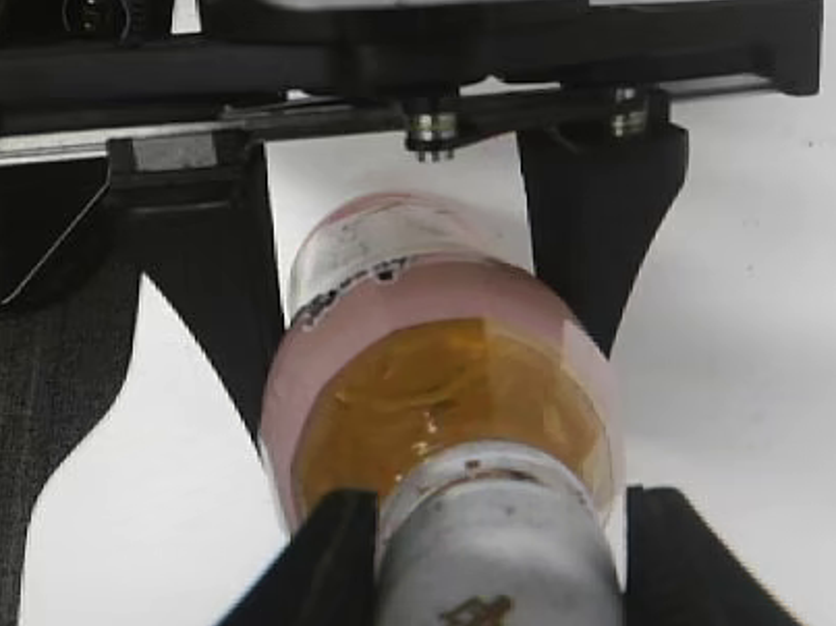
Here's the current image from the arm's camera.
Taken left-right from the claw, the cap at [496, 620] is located 0.1 cm left.
